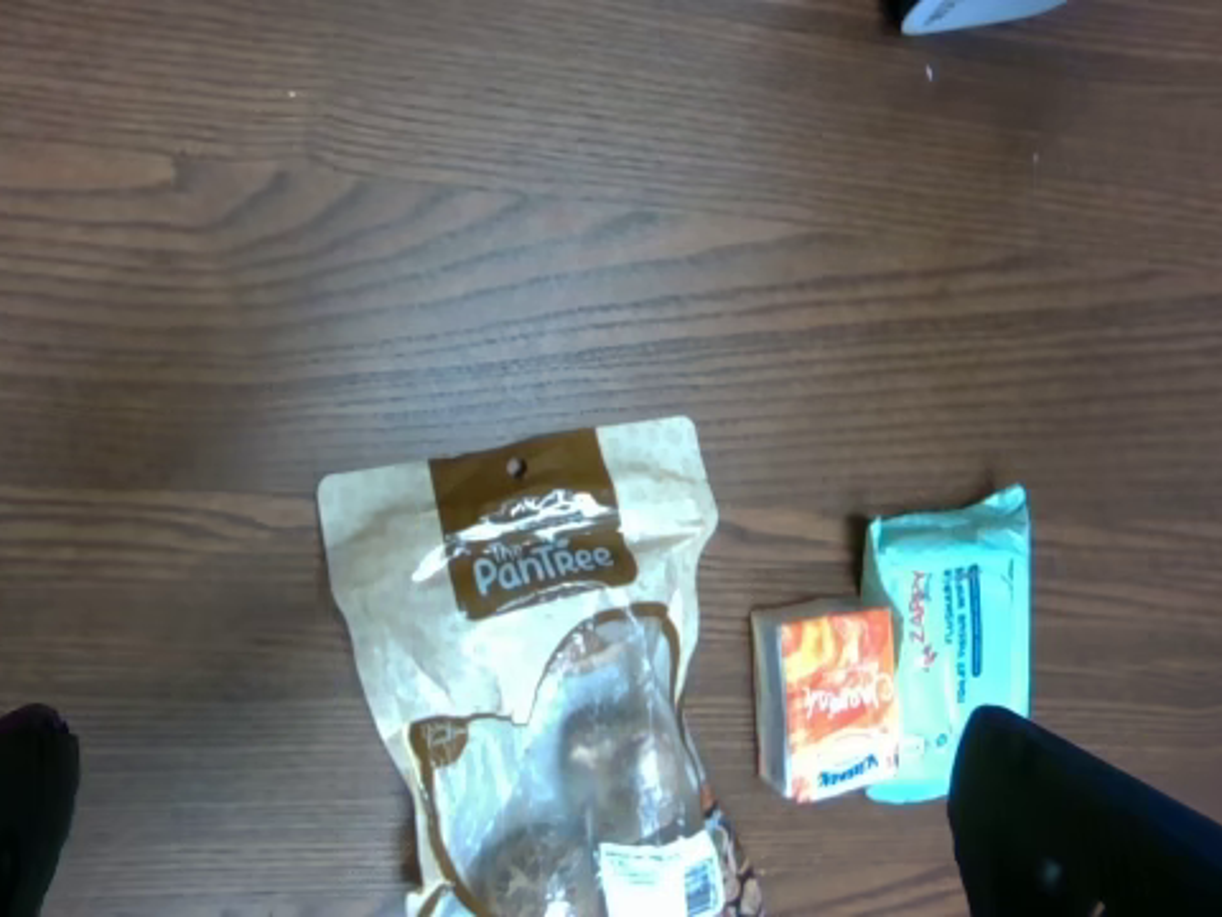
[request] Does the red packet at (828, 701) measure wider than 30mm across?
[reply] Yes
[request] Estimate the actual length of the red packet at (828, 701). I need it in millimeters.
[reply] 79mm
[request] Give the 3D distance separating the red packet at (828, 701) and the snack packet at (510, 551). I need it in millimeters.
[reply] 146mm
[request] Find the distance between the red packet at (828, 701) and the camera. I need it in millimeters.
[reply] 334mm
